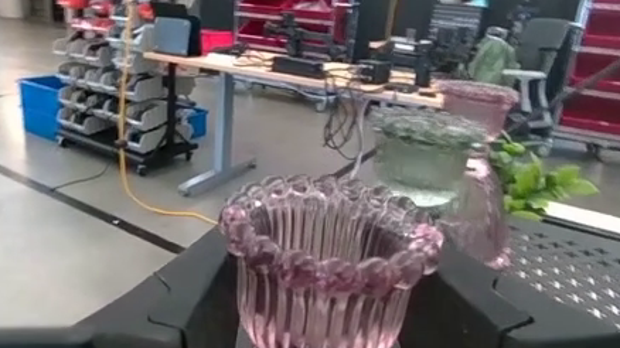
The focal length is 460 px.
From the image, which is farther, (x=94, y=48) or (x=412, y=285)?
(x=94, y=48)

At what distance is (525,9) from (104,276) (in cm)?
382.7

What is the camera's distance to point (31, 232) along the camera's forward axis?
2.072 m

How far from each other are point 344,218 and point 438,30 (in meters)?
4.636

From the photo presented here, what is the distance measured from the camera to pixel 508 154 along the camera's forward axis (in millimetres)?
450

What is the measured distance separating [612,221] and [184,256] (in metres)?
0.704

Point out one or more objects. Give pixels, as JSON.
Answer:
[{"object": "pink glass holder", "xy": [329, 272]}]

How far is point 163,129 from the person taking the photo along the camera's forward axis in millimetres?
2892

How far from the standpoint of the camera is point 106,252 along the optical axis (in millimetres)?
2001

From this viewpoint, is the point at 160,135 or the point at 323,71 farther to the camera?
the point at 160,135

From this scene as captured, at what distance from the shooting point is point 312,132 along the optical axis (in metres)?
3.880

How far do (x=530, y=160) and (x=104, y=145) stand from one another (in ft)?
9.394

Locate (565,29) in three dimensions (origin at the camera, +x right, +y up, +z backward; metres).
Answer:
(1.655, 0.946, -3.077)

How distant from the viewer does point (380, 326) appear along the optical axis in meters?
0.081

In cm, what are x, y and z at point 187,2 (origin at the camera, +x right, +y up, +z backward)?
(-73.1, 102.5, -264.5)

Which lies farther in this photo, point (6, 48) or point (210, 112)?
point (6, 48)

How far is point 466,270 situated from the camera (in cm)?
7.9

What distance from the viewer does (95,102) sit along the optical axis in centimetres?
284.6
